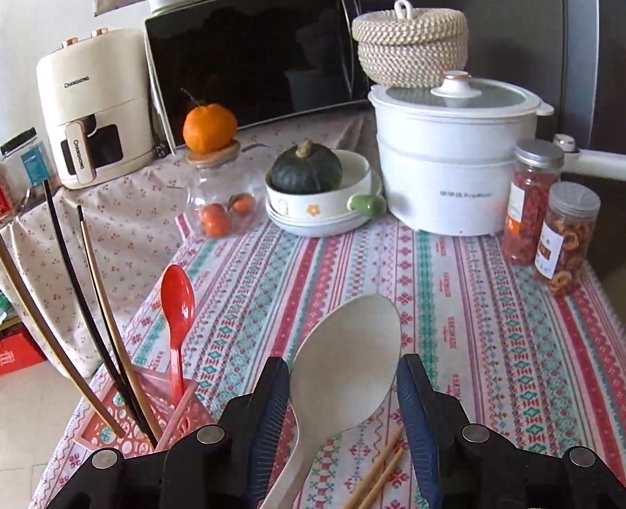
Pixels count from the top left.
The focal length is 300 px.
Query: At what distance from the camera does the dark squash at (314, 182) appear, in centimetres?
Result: 47.9 cm
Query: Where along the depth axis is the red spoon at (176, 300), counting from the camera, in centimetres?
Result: 22.0 cm
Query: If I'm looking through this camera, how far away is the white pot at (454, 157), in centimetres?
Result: 38.4 cm
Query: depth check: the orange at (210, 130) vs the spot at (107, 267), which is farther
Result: The spot at (107, 267)
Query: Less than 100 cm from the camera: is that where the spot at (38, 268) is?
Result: Yes
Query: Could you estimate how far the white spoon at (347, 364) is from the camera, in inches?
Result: 5.6 in
